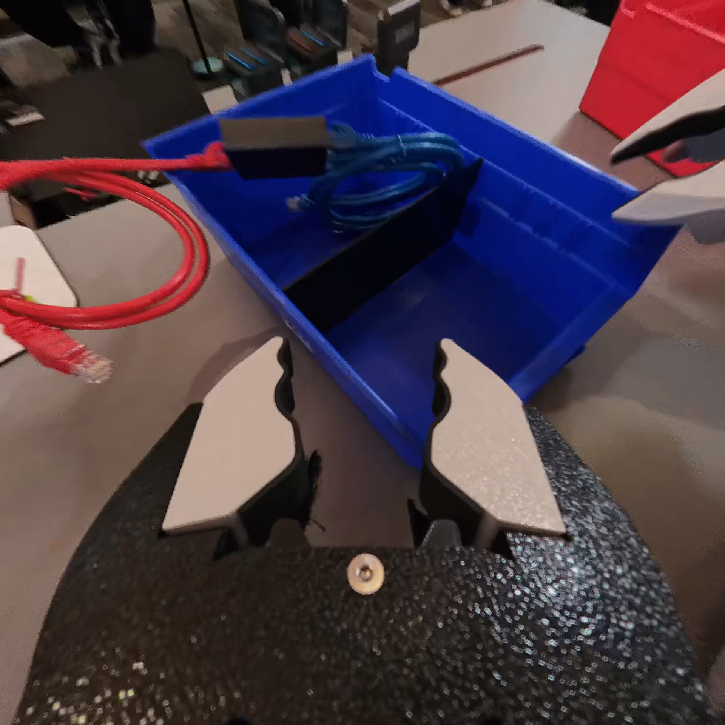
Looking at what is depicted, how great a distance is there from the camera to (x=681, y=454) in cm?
21.5

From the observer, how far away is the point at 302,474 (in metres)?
0.073

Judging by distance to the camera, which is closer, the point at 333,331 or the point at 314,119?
the point at 314,119

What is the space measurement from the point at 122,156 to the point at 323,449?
0.462m

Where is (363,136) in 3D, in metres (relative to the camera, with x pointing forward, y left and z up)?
(0.196, -0.001, 0.145)

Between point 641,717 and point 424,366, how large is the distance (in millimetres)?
215

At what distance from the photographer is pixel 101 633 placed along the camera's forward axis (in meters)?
0.046

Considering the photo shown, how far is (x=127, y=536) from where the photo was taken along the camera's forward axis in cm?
5.8

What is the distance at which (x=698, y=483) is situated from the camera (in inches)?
8.13

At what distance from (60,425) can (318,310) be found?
211mm

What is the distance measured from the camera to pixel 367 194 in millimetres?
258

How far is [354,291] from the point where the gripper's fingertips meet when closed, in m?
0.114

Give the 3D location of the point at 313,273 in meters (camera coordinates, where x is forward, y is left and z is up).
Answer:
(0.193, 0.031, 0.057)

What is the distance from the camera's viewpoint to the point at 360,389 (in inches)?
5.77

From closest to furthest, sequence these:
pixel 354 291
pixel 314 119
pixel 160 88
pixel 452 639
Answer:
pixel 452 639 → pixel 314 119 → pixel 354 291 → pixel 160 88

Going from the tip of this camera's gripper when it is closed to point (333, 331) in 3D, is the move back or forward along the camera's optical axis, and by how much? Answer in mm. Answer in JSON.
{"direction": "forward", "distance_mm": 118}

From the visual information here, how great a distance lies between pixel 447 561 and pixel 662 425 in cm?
27.1

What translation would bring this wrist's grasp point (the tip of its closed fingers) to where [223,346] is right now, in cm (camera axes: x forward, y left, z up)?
(11.3, 11.8, 0.4)

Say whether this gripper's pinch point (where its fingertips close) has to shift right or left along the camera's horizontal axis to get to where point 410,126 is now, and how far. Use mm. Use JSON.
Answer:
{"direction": "right", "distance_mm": 43}

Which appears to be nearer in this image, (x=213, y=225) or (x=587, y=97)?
(x=213, y=225)

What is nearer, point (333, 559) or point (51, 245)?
point (333, 559)

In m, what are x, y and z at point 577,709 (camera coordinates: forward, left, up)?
(0.037, -0.026, -0.043)

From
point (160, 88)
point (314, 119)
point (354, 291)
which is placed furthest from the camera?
point (160, 88)

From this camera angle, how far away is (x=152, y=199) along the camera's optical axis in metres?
0.189

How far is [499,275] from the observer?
0.287 metres

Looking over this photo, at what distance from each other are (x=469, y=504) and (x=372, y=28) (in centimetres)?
332.0

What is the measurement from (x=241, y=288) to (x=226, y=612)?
27.9 centimetres
